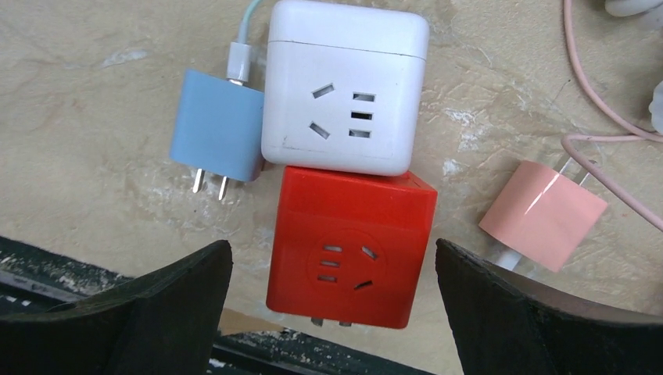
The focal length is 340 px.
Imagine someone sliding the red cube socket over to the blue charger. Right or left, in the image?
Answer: Left
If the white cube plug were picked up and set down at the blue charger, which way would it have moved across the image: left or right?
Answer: Left
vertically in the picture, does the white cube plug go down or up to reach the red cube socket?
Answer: Down
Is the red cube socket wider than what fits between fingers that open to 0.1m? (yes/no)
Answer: No
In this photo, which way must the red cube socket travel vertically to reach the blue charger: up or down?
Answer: Up
